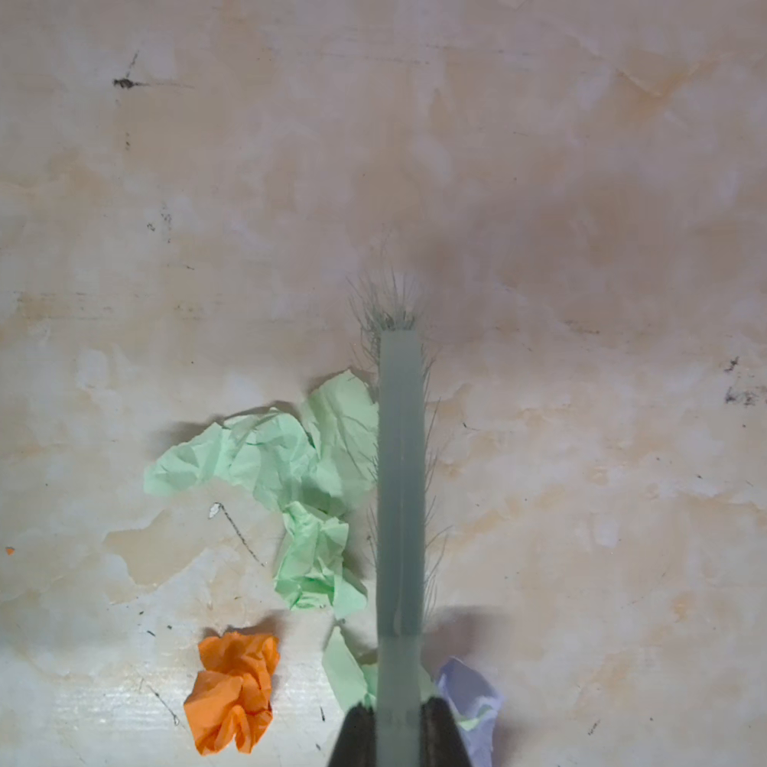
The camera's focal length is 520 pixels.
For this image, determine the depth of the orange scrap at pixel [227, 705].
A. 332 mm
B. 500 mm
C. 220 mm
C
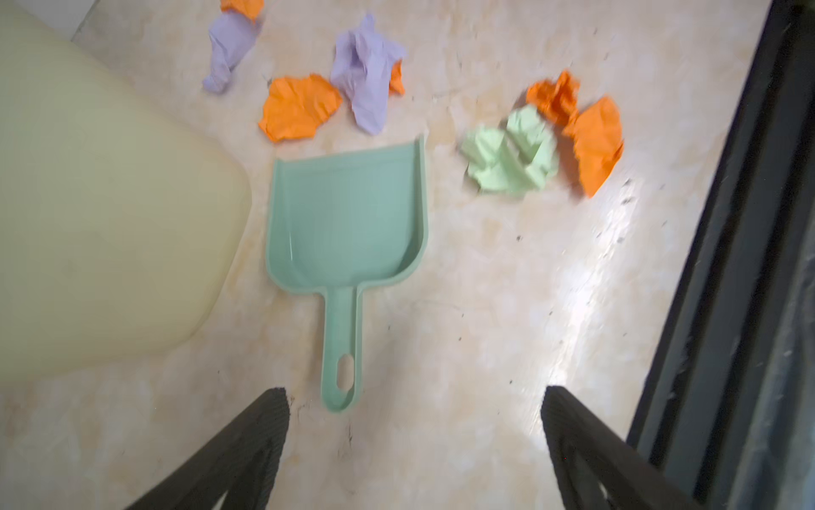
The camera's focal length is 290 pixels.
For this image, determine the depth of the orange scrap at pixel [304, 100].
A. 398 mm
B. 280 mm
B
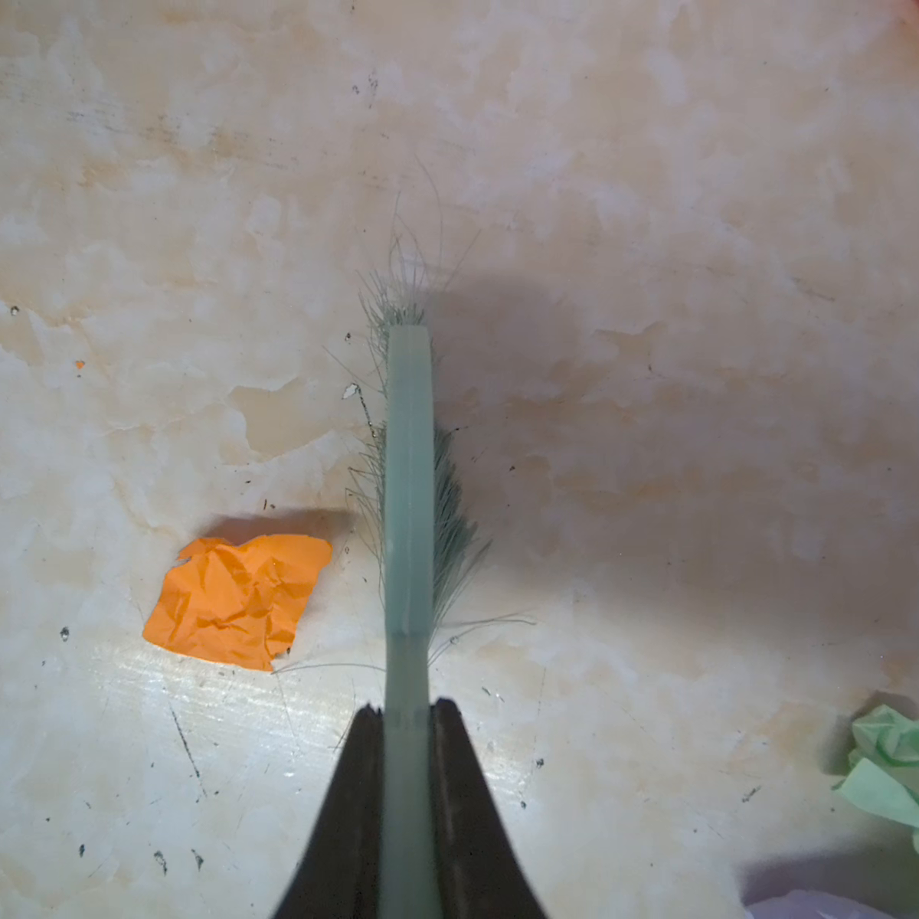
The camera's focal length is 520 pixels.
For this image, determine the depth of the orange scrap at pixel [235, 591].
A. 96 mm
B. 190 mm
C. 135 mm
B
